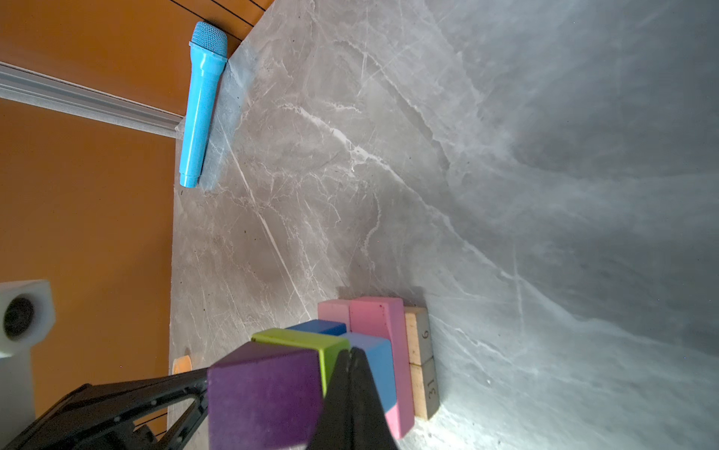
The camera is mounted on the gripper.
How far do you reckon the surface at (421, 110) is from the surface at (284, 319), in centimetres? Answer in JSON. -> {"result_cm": 20.9}
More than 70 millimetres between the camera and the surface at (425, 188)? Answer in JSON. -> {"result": true}
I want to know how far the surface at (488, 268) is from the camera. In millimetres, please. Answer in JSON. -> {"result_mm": 125}
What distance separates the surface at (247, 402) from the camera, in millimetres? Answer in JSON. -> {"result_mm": 92}
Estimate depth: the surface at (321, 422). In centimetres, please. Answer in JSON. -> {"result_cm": 6.3}
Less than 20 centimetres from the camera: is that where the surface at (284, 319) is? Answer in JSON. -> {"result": false}
